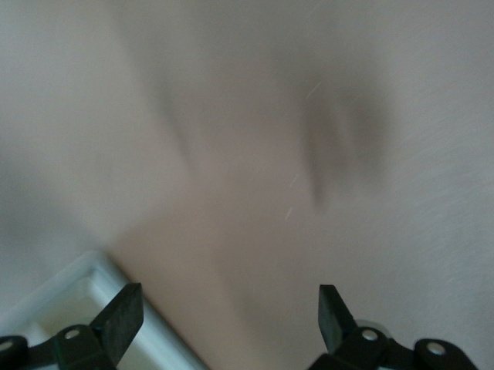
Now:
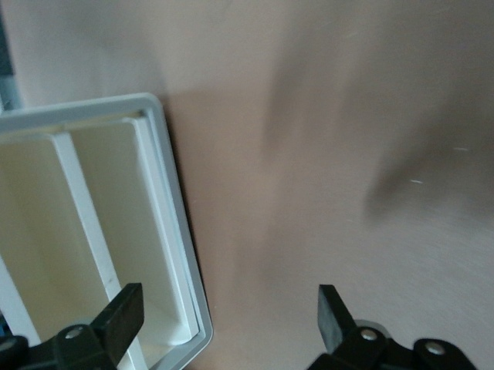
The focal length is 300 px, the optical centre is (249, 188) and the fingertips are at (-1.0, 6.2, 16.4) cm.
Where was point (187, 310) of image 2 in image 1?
out of view
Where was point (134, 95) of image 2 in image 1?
[79, 258]
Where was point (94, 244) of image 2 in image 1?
out of view
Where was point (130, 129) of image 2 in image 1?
[86, 285]
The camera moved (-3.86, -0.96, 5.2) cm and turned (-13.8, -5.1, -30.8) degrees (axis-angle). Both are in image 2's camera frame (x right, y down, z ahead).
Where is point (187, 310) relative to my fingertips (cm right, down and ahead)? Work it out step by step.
Same point in image 1: out of view, so can't triangulate
Depth ≈ 32.9 cm
Right of the camera ≈ -6.9 cm
Down from the camera ≈ 13.5 cm
From the fingertips = (right, down, depth) − fingertips = (-6.9, 13.5, 32.9) − (-1.0, 6.2, 16.4) = (-5.9, 7.3, 16.5) cm
Between the fingers? no
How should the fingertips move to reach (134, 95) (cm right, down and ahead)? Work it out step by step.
Same point in image 1: (79, 258)
Lens distortion: small, but the parallax is too slight for a reliable depth
Depth ≈ 25.7 cm
Right of the camera = (x − centre x) × depth ÷ focal length = (134 − 249) × 25.7 ÷ 300 = -9.9 cm
Down from the camera = (y − centre y) × depth ÷ focal length = (95 − 188) × 25.7 ÷ 300 = -8.0 cm
From the fingertips = (right, down, depth) − fingertips = (-9.9, -8.0, 25.7) − (-1.0, 6.2, 16.4) = (-8.9, -14.2, 9.3) cm
Between the fingers? no
